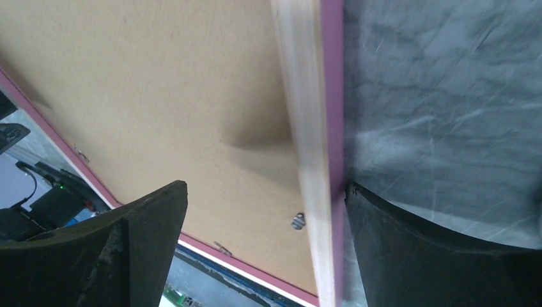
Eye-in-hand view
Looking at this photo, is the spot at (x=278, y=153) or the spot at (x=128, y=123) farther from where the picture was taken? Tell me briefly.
The spot at (x=128, y=123), by depth.
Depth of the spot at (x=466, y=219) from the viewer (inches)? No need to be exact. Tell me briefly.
About 5 inches.
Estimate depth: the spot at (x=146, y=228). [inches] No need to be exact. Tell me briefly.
4 inches, roughly.
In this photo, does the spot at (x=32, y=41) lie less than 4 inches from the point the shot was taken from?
Nope
